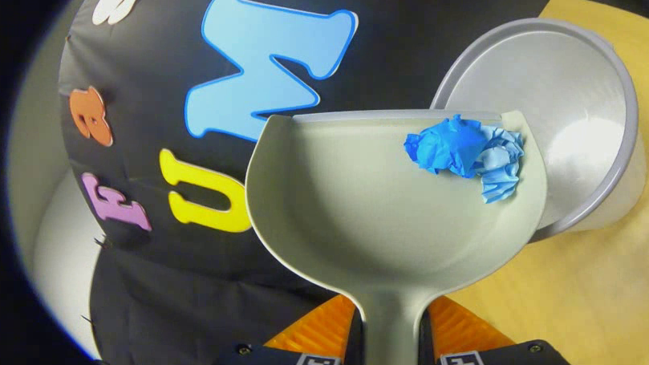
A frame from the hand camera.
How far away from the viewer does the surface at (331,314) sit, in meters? 0.114 meters.
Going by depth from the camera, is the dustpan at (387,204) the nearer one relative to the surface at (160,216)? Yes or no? Yes.
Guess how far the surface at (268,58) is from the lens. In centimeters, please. 39.2 centimeters.
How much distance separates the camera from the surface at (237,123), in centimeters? 46.2 centimeters.
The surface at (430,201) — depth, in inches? 6.3 inches.
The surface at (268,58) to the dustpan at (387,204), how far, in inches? 14.4 inches.
